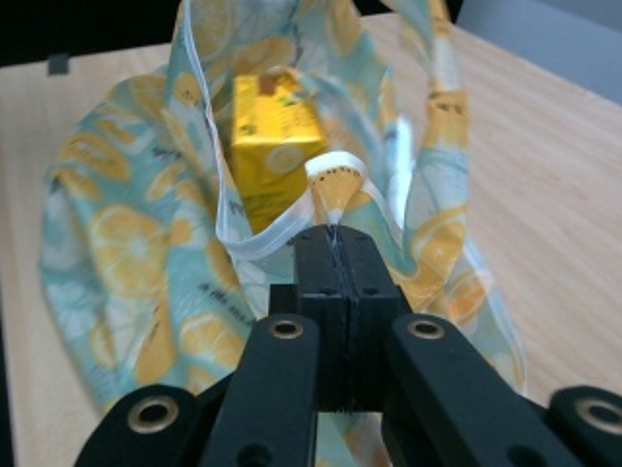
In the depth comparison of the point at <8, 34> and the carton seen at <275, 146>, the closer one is the carton seen at <275, 146>.
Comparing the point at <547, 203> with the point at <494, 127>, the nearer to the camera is the point at <547, 203>.
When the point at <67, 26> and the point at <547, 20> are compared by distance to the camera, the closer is the point at <67, 26>.
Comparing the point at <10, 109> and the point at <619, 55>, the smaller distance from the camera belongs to the point at <10, 109>.
